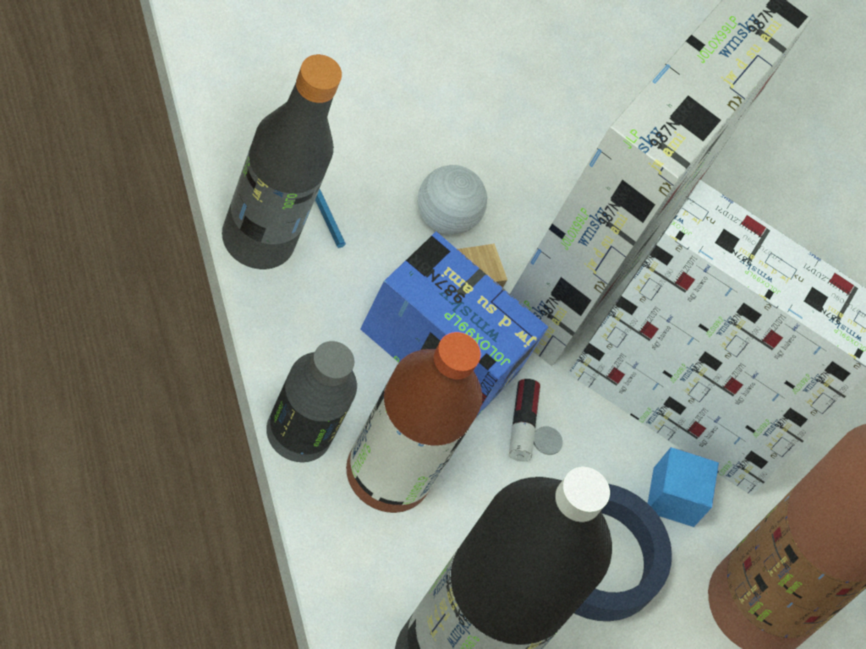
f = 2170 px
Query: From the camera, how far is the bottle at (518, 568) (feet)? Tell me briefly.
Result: Roughly 4.5 feet.
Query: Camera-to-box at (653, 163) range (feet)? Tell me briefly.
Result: Roughly 4.9 feet from the viewpoint.
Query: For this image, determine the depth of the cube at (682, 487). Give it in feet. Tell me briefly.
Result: Close to 5.5 feet.
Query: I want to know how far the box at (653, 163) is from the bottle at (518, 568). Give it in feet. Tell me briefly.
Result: Straight line: 1.0 feet.
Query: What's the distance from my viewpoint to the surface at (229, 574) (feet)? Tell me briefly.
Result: About 8.0 feet from the camera.
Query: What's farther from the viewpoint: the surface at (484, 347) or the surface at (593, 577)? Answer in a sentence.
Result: I think the surface at (484, 347).
